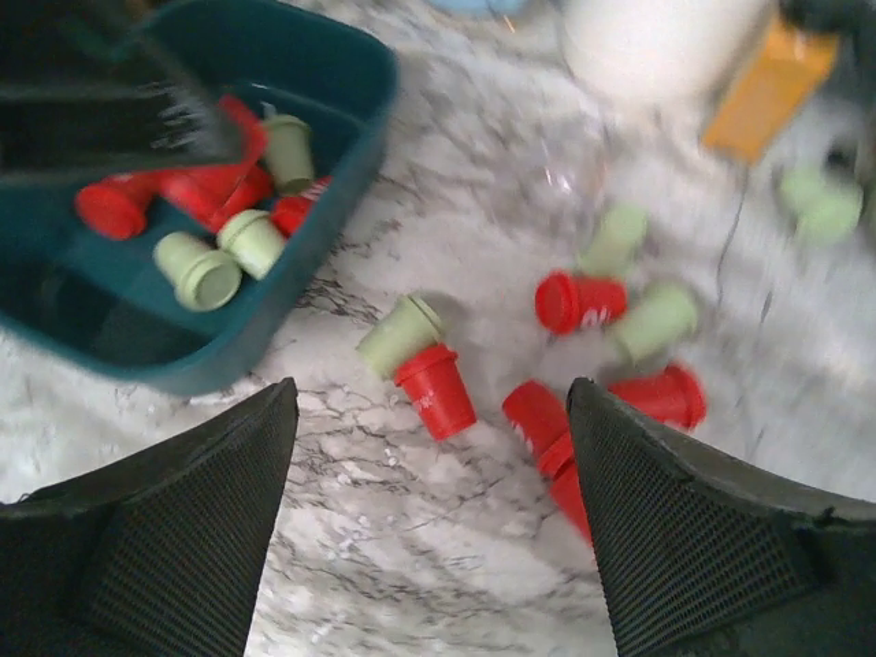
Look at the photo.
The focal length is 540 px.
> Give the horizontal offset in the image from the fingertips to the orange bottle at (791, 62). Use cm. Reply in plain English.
About 19.9cm right, I think.
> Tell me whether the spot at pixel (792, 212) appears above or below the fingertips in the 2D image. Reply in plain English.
The spot at pixel (792, 212) appears above the fingertips in the 2D image.
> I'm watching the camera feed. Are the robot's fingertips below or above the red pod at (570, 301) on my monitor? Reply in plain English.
The robot's fingertips appear below the red pod at (570, 301) in the shot.
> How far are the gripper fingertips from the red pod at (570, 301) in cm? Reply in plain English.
15.8cm, roughly.
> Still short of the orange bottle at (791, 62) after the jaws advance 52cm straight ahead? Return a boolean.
false
